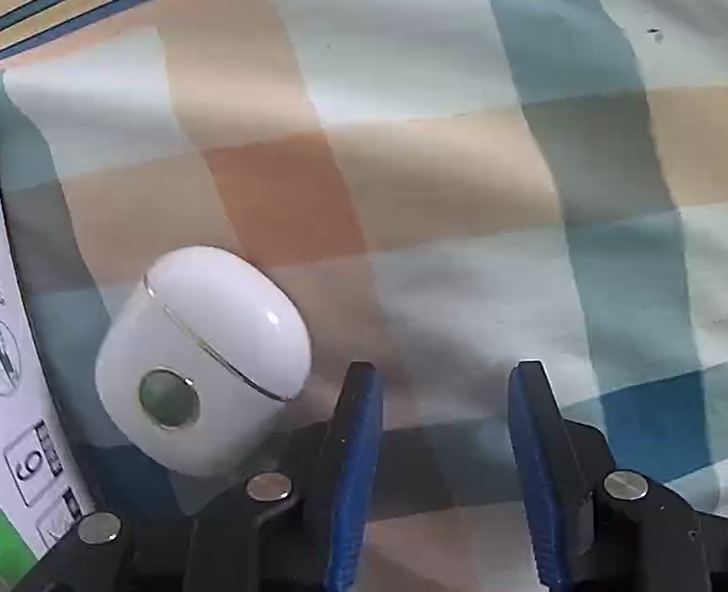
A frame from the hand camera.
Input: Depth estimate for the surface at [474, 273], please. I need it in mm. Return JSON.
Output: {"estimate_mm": 125}
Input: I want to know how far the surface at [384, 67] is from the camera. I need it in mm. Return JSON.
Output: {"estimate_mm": 113}
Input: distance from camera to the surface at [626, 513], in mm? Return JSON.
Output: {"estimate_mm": 72}
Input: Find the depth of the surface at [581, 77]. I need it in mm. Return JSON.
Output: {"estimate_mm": 111}
